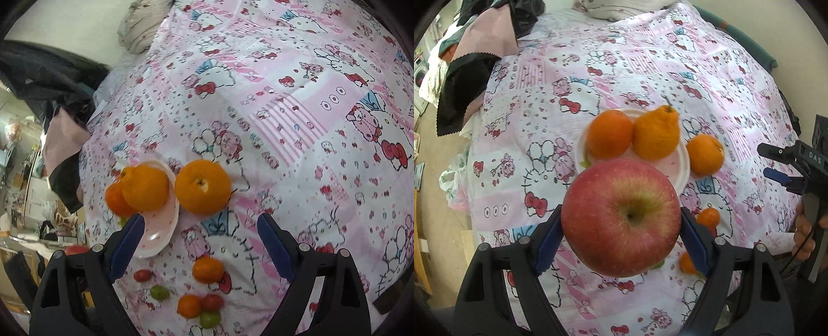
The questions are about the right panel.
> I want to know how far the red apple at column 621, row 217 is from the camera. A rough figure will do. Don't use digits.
eight centimetres
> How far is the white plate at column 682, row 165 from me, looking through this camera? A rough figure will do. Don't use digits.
twenty-seven centimetres
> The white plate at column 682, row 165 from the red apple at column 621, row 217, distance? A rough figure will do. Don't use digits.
twenty-two centimetres
